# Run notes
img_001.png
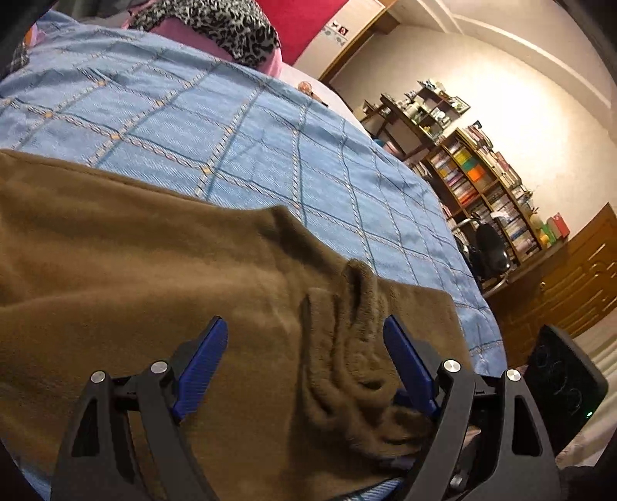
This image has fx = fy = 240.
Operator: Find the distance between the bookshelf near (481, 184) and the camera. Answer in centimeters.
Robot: 184.3
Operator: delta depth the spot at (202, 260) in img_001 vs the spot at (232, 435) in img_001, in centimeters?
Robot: 6.1
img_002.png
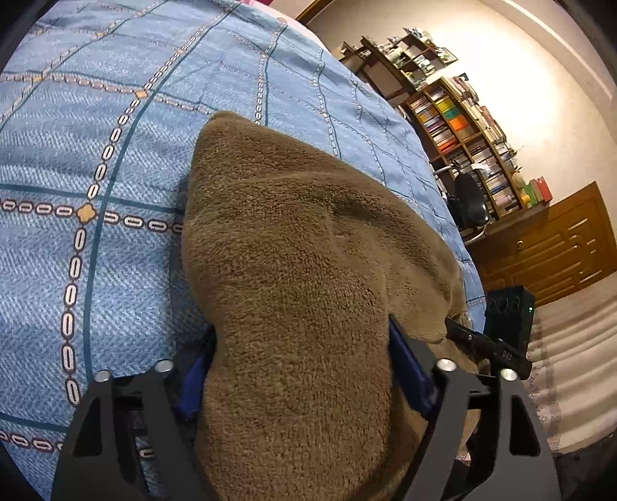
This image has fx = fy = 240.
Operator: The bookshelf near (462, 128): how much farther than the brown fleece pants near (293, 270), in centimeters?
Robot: 164.3
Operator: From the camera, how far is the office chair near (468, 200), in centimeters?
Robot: 148.8
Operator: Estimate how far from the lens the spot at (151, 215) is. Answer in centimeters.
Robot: 12.9
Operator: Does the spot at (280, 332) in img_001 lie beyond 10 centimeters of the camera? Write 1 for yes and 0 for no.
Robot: 1
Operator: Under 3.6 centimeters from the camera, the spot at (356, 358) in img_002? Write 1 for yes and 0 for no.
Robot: 0
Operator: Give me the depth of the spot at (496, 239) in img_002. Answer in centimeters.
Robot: 171.7
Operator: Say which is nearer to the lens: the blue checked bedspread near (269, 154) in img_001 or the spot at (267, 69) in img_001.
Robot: blue checked bedspread near (269, 154) in img_001
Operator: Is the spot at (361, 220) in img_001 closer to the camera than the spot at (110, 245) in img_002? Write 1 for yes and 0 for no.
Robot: 0
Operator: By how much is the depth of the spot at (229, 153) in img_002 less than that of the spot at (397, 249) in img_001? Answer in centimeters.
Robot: 33.5
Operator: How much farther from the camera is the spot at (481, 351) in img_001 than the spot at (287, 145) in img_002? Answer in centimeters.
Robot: 31.2
